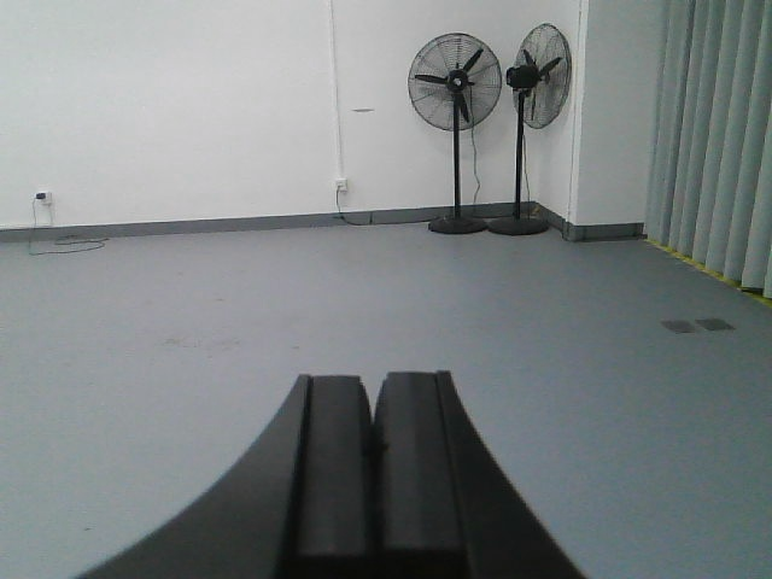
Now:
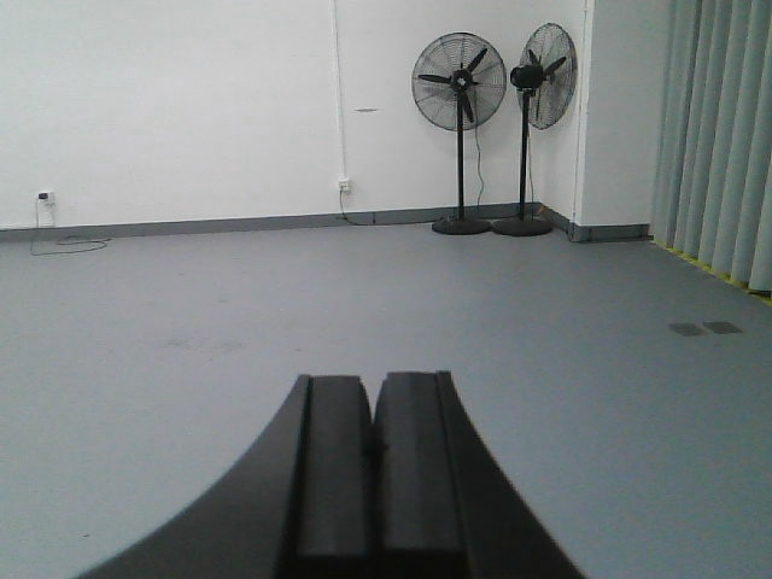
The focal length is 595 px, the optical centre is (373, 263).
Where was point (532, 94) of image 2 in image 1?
[527, 94]
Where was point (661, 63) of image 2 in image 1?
[655, 63]
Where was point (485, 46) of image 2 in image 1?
[481, 47]
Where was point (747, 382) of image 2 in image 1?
[738, 378]
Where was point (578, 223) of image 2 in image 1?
[573, 222]
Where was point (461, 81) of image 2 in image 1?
[457, 81]
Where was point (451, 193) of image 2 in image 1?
[447, 192]
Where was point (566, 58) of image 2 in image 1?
[561, 58]
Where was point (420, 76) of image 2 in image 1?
[416, 76]
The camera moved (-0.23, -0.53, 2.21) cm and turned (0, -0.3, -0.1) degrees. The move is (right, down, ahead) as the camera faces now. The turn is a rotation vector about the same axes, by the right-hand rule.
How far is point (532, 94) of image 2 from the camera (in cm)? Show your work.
Same point in image 1: (527, 94)
Lens distortion: small
With the camera's turn undone = (527, 94) rotated by (0, 0.3, 0.1) degrees = (531, 94)
Disparity in x = 531 - 532 = -1 px, too small to triangulate
Depth ≈ 377.1 cm
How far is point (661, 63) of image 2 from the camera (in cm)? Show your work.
Same point in image 1: (655, 63)
Lens distortion: small
With the camera's turn undone = (655, 63) rotated by (0, 0.3, 0.1) degrees = (659, 63)
Disparity in x = 659 - 661 = -2 px, too small to triangulate
Depth ≈ 324.8 cm
